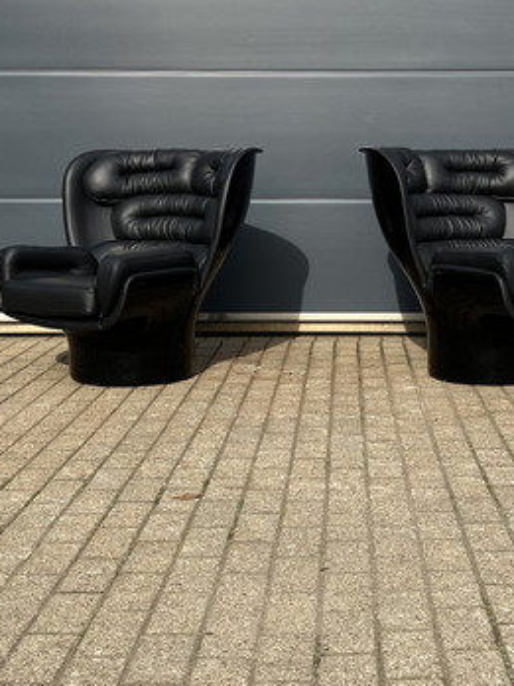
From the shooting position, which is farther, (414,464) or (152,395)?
(152,395)

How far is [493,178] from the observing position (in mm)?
6525

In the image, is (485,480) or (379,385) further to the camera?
(379,385)

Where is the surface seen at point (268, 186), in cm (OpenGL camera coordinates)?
(7, 88, -722)

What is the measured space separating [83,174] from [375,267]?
5.60 feet

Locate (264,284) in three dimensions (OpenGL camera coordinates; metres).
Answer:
(0.05, 0.33, -7.26)

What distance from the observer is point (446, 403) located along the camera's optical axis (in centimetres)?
544

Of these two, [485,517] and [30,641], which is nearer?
[30,641]

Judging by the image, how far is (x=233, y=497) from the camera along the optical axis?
4020mm

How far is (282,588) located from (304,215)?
13.8 feet

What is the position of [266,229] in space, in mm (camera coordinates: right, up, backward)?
(56, 635, -7237)

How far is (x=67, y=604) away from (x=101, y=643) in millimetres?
274

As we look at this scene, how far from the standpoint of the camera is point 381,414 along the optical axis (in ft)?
17.1

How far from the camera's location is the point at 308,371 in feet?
20.4

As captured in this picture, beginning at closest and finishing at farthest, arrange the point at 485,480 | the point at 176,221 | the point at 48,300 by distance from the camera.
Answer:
the point at 485,480 < the point at 48,300 < the point at 176,221

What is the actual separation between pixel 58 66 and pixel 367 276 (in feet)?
6.84

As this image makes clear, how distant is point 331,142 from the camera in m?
7.16

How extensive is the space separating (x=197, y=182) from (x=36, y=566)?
11.2 feet

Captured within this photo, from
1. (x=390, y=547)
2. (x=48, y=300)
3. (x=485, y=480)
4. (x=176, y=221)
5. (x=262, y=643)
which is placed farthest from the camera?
(x=176, y=221)

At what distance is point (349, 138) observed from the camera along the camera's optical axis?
715cm

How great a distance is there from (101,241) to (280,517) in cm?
304

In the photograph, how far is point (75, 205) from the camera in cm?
653

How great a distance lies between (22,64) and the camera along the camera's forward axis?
722 centimetres
